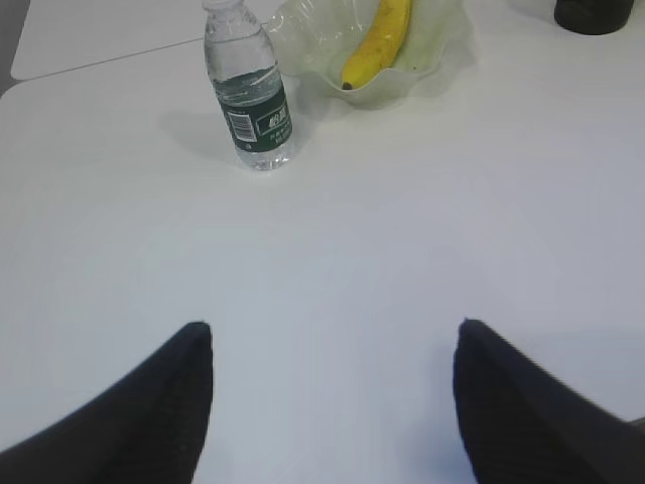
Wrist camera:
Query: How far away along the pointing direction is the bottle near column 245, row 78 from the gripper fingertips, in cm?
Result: Roughly 31.5 cm ahead of the tips.
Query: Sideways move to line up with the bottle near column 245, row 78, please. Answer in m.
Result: My estimate is 0.067 m to the left.
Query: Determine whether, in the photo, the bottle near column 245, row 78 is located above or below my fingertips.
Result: The bottle near column 245, row 78 appears above the fingertips in the photo.
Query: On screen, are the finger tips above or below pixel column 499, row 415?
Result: The finger tips appear above pixel column 499, row 415 in the photo.
